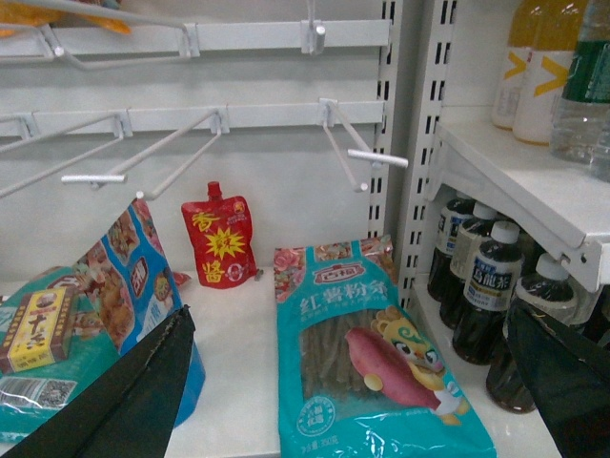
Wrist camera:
### In the wrist image, what vertical offset does the teal snack bag at (369, 390) have from the end effector's pointing axis? Tell me briefly.
Estimate: 26.4 cm down.

### Say whether the arm needs to shift left or right to align with the teal snack bag at (369, 390). Tell me briefly.
That's right.

### What's the approach distance from the fingertips to the teal snack bag at (369, 390)? Tell me briefly.
Close to 18.2 cm.

